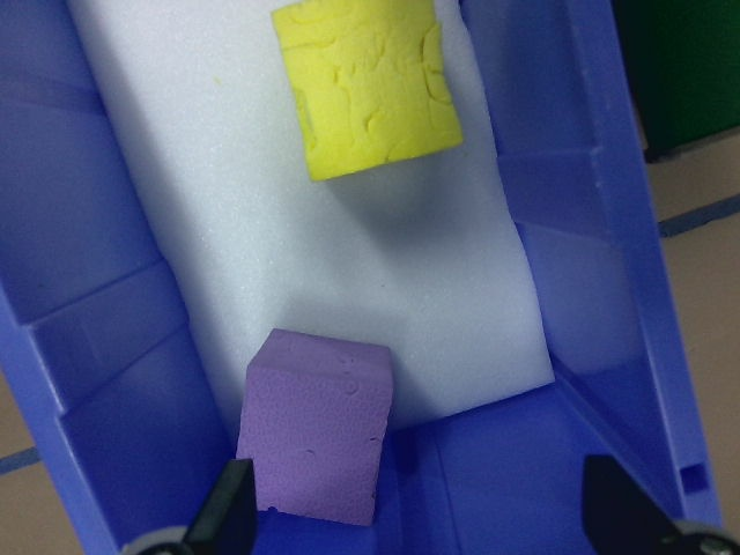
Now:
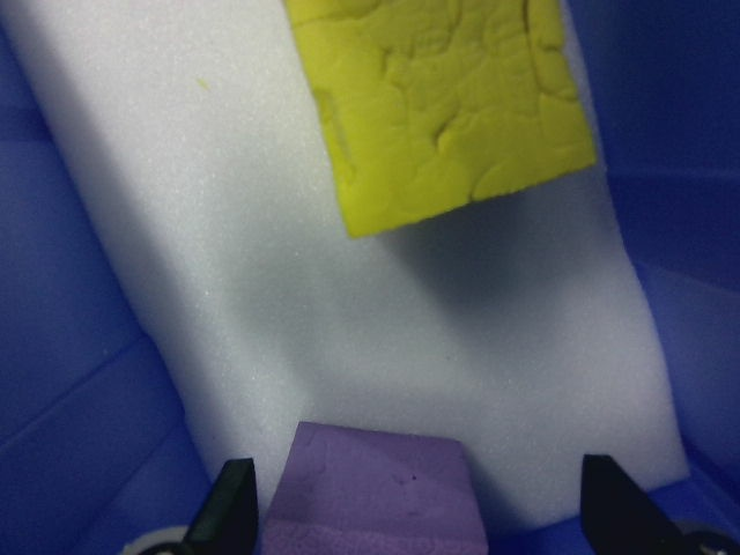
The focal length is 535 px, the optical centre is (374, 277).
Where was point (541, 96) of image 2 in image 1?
[429, 100]
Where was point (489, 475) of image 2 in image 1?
[410, 375]
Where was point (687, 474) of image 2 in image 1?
[553, 379]
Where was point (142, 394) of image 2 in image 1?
[163, 296]
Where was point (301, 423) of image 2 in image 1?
[274, 329]
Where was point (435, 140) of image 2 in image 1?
[366, 123]
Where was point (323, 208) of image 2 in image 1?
[298, 173]
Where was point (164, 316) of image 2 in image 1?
[179, 246]
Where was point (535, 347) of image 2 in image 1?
[445, 281]
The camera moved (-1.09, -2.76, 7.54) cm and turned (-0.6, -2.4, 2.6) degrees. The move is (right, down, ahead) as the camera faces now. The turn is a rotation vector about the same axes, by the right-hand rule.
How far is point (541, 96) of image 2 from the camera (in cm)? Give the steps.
Same point in image 1: (429, 100)
Lens distortion: small
Corrected for the turn = (429, 100) rotated by (0.6, 2.4, -2.6) degrees = (444, 90)
Shift in x = 444 - 541 = -97 px
Pixels from centre = 444 - 374 = 70 px
Depth = (focal length · move right - pixels from centre · move ahead) / shift = (535 · (-1.09) - 70 · 7.54) / (-97) = (-583.15 - 527.8) / (-97) = -1110.95 / (-97) = 11.5 cm
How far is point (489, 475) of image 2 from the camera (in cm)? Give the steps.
Same point in image 1: (410, 375)
Lens distortion: small
Corrected for the turn = (410, 375) rotated by (0.6, 2.4, -2.6) degrees = (437, 367)
Shift in y = 367 - 475 = -108 px
Pixels from centre = 367 - 277 = 90 px
Depth = (focal length · move down - pixels from centre · move ahead) / shift = (535 · (-2.76) - 90 · 7.54) / (-108) = (-1476.6 - 678.6) / (-108) = -2155.2 / (-108) = 20.0 cm
